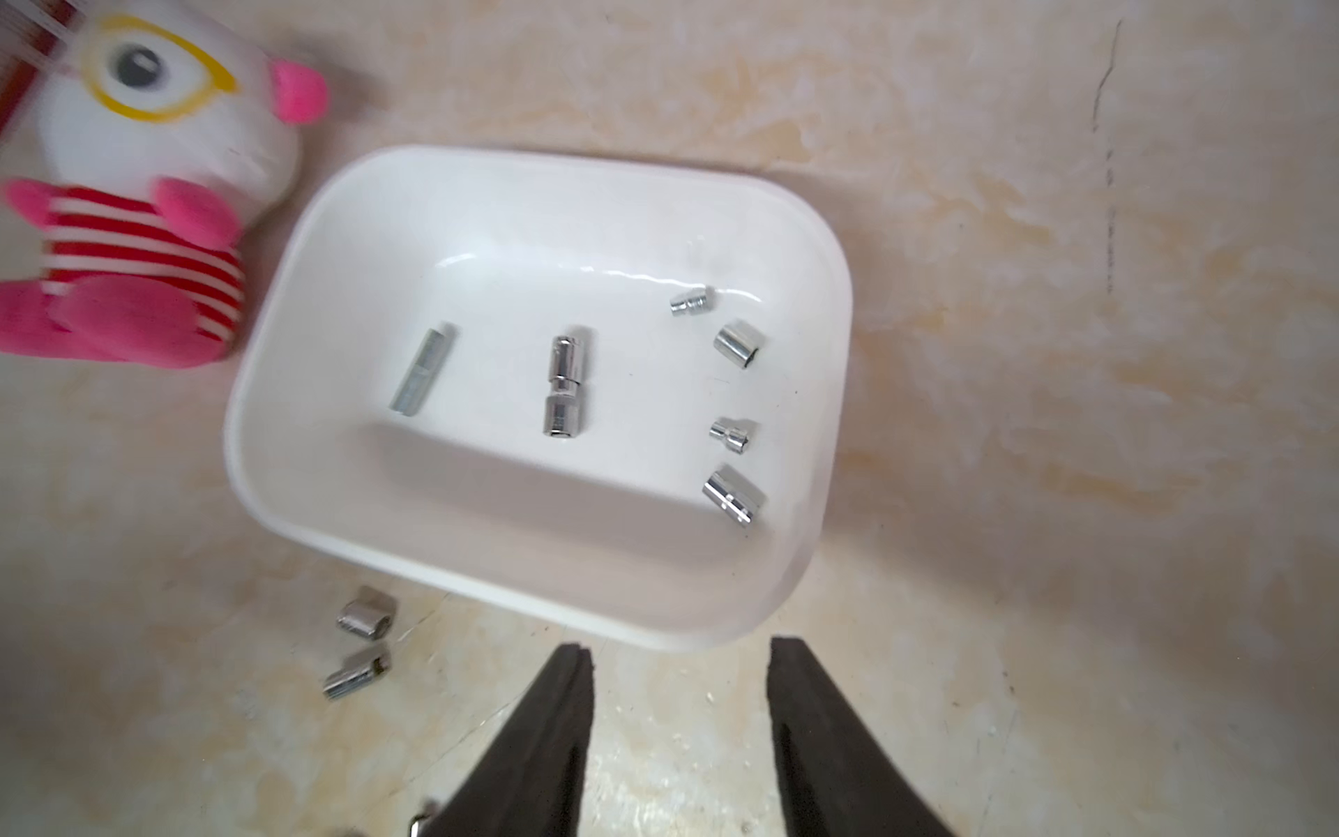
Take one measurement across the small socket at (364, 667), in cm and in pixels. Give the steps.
Actual size ≈ 3.4 cm
Opposite edges: (323, 688), (389, 656)
Size in the image = √((389 - 323)² + (688 - 656)²) = 73 px
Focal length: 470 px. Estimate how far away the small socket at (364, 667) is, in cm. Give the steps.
Depth = focal length · actual size / size in the image = 470 · 3.4 / 73 = 21.9 cm
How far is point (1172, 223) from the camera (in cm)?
22.2
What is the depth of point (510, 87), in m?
0.303
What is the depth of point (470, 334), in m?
0.263
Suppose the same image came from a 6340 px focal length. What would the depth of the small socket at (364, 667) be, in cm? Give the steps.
Depth = focal length · actual size / size in the image = 6340 · 3.4 / 73 = 295.3 cm
